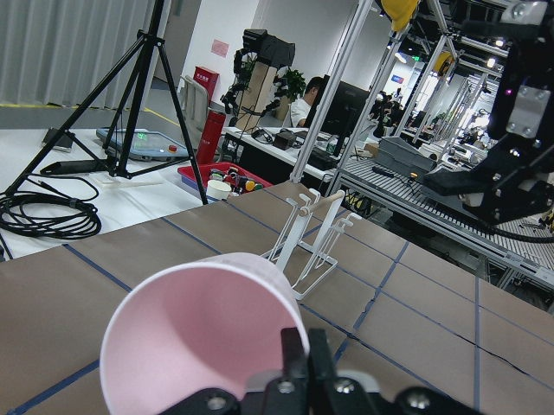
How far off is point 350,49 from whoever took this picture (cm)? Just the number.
135.5
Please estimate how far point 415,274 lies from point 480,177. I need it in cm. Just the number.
90.2
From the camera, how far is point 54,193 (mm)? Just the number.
950
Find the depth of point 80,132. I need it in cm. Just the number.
137.0
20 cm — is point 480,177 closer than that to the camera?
no
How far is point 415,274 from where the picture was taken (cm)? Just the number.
113.0
